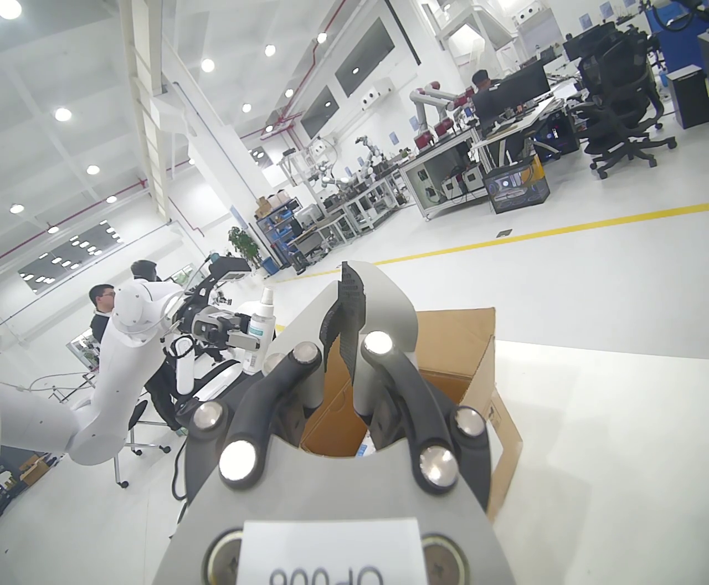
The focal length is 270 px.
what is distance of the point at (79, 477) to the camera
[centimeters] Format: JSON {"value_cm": 267.5}
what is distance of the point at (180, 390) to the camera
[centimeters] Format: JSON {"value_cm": 209.9}
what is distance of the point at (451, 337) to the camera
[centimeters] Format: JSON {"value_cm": 48.6}
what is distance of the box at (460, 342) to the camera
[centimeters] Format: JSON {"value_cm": 46.9}
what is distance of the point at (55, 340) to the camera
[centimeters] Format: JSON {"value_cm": 522.5}
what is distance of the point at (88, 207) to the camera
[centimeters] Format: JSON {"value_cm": 597.1}
